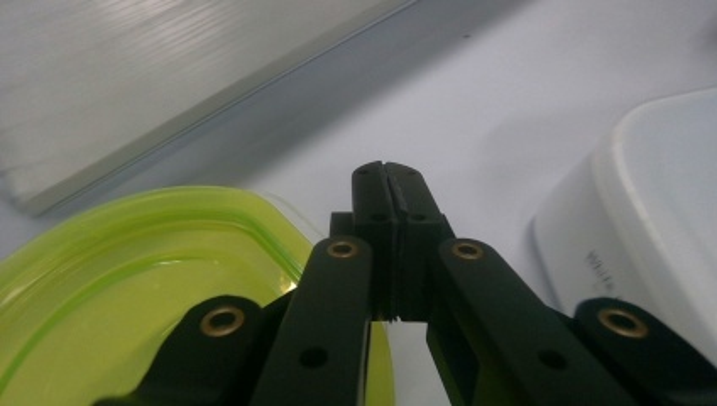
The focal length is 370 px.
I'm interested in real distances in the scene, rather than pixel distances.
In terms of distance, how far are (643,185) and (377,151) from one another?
4.23 inches

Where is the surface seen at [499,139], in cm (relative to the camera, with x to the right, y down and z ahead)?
(7.3, -3.2, 18.7)

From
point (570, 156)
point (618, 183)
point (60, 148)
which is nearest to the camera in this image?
point (618, 183)

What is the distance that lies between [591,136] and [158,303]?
21.6cm

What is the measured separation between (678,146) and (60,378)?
0.20 metres

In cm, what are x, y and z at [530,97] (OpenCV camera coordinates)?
(9.5, -5.8, 20.1)

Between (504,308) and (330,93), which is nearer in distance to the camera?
(504,308)

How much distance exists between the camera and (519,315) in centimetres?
5.8

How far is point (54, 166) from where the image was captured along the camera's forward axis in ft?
0.51

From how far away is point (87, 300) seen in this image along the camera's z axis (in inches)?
5.01

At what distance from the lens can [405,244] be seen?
8.6cm

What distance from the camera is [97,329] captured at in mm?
122

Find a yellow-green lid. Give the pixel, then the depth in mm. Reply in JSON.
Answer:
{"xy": [127, 288], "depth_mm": 133}

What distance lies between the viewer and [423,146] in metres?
0.18

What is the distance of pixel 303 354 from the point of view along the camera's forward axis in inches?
2.06

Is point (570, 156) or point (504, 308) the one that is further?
point (570, 156)

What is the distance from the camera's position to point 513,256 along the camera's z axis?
6.34 inches
